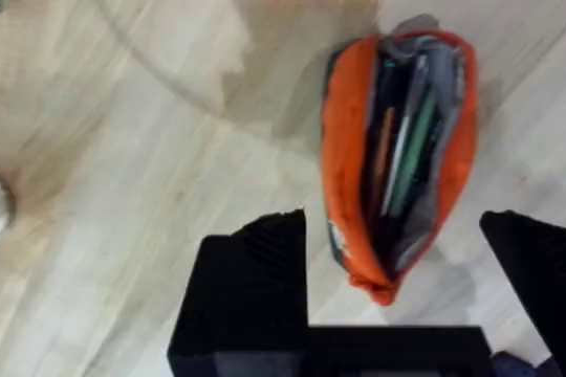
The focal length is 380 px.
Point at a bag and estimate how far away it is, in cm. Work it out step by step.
Position in the image: (400, 88)
Edges: (394, 297), (401, 35)
Size in pixels = √((401 − 394)² + (297 − 35)²) = 262 px
True size ≈ 19.6 cm
Distance = focal length × true size / size in pixels = 380 × 19.6 / 262 = 28.4 cm
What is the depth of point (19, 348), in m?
0.426
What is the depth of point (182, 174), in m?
0.339
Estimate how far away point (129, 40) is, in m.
0.283
